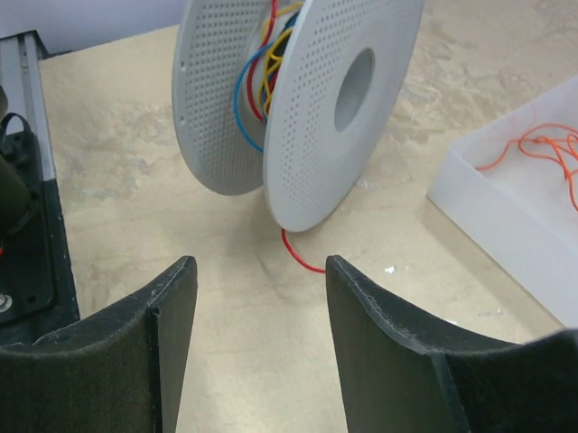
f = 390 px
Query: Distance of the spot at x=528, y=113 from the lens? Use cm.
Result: Approximately 34.2 cm.
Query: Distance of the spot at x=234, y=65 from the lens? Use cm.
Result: Approximately 21.0 cm.
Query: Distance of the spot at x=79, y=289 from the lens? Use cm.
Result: Approximately 28.7 cm.
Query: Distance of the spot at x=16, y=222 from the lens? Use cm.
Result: Approximately 29.5 cm.
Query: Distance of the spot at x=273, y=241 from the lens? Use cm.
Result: Approximately 31.4 cm.
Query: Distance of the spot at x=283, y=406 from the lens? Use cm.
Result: Approximately 24.5 cm.
